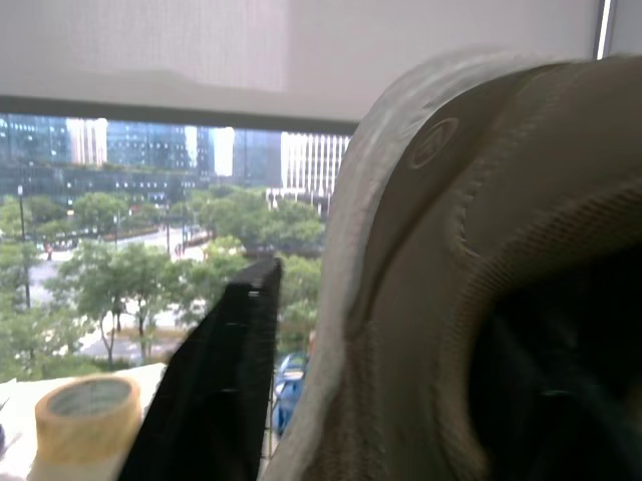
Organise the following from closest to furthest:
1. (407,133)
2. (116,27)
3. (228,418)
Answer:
(228,418) → (407,133) → (116,27)

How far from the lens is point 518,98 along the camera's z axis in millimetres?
83

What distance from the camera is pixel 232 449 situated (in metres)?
0.06

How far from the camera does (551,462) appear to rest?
0.200 ft

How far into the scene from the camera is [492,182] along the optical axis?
76mm

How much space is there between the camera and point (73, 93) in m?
0.65

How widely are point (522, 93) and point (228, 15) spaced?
0.68 m

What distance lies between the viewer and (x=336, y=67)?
2.248 feet

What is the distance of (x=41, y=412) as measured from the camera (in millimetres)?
441

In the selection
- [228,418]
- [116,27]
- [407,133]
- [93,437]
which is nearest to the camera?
[228,418]

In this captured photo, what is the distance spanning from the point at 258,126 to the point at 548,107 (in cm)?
67.8

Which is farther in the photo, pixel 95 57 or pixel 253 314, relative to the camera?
pixel 95 57

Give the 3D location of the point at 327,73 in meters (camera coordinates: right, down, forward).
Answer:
(0.008, -0.292, 0.684)

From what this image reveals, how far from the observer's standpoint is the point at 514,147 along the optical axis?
0.07 metres

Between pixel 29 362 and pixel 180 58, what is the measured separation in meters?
0.66

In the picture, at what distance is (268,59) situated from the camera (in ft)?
2.17

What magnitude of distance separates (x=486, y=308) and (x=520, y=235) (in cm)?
1.3

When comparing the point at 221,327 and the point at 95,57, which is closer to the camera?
the point at 221,327

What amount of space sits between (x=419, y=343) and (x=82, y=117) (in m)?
0.77

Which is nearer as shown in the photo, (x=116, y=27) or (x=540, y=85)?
(x=540, y=85)

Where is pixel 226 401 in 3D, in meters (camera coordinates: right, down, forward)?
(-0.015, 0.025, 0.061)

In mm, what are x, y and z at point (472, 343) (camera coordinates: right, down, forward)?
(26, 18, 68)

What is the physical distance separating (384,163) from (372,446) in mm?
71
